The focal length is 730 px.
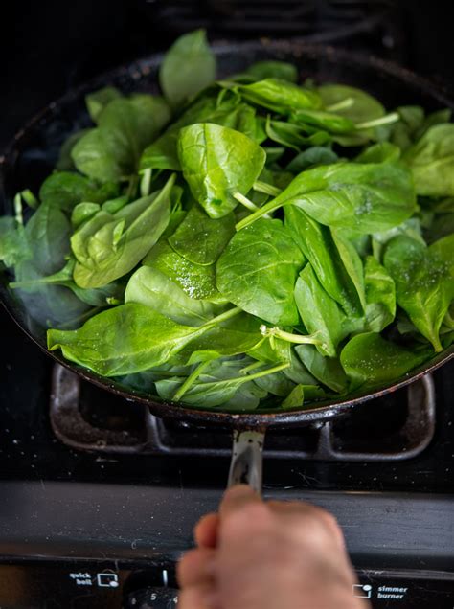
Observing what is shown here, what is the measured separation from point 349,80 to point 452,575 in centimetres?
51

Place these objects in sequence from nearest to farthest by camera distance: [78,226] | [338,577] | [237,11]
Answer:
[338,577], [78,226], [237,11]

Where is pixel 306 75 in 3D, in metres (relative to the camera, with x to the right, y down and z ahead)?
(0.09, -0.25, 0.79)

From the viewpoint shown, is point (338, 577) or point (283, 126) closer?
point (338, 577)

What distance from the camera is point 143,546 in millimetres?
523

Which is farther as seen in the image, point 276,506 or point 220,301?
point 220,301

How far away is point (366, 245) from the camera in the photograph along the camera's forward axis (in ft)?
2.10

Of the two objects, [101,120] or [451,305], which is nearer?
[451,305]

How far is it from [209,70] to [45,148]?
195 millimetres

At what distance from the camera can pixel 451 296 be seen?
581mm

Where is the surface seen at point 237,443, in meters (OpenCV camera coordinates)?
(0.01, 0.10, 0.51)

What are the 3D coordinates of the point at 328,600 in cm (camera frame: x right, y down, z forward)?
(4, 11, 26)

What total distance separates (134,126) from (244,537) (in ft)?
1.67

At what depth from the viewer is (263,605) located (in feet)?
0.85

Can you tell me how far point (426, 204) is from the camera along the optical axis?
689 millimetres

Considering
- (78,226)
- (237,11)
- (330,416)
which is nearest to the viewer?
(330,416)

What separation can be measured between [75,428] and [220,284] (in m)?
0.19

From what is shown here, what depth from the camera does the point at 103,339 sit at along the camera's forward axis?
1.80 feet

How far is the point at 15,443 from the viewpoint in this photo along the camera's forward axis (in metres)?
0.60

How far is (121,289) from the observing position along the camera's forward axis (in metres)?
0.59

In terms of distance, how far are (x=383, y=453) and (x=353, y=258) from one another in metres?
0.16

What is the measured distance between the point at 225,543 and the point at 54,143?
1.76 feet

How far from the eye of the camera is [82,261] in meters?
0.60
